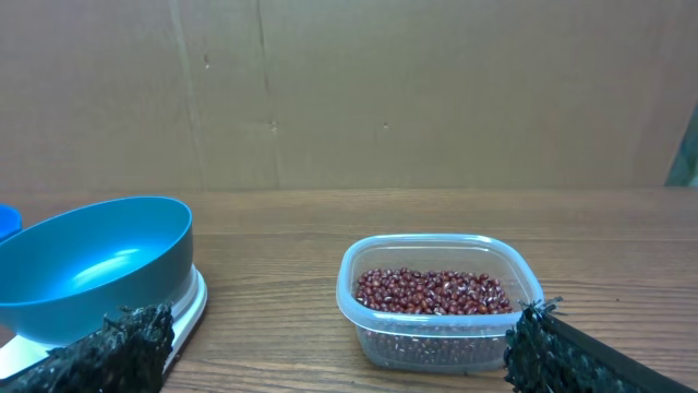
Prompt: If the blue bowl at (x=100, y=260) swapped spots with whatever lies at the centre of the frame, would the centre item head left or right? Return JSON.
Response: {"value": "left"}

Prompt: If the camera pans right, does the blue bowl at (x=100, y=260) leave the frame earlier or later than whatever is at the centre right now? Return JSON.
Response: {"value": "earlier"}

